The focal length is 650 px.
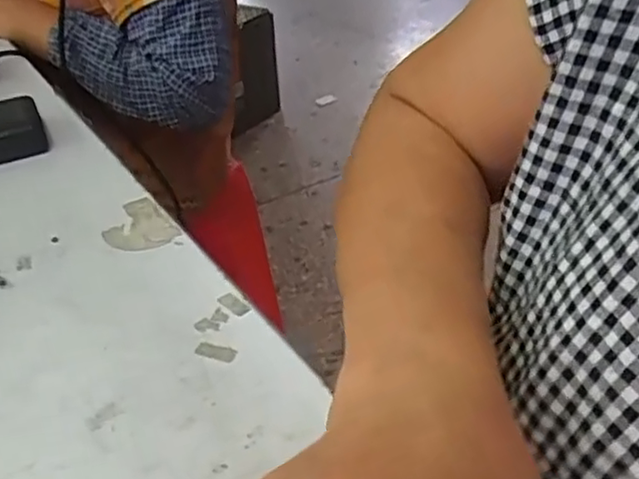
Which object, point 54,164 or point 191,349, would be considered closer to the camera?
point 191,349

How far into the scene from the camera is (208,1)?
69.3 centimetres

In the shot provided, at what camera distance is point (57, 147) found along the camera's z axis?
487mm

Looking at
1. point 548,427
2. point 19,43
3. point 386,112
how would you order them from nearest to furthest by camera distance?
point 548,427, point 386,112, point 19,43

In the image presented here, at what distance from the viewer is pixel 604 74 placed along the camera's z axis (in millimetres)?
243

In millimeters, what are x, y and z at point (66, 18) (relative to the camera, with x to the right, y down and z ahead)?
(-280, -242, 706)

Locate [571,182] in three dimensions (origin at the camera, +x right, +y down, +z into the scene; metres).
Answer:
(0.094, -0.021, 0.263)

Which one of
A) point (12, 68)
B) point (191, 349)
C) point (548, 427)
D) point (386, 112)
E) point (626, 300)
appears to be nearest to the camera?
point (626, 300)

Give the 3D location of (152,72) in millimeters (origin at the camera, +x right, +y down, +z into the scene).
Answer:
(-183, -180, 704)

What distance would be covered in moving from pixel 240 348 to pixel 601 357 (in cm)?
15.6

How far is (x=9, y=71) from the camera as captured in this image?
632 millimetres

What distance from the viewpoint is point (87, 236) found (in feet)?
1.258

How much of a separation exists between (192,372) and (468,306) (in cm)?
12.8

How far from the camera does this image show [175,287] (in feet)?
1.126

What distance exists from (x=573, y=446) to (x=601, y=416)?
0.056 feet

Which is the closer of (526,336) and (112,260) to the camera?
(526,336)

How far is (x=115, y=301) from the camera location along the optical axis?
333mm

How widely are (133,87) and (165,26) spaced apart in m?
0.079

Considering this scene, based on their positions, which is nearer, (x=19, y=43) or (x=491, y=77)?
(x=491, y=77)

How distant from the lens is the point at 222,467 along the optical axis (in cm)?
24.7

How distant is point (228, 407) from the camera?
0.898ft

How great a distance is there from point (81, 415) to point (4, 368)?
55mm

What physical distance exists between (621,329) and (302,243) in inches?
57.78
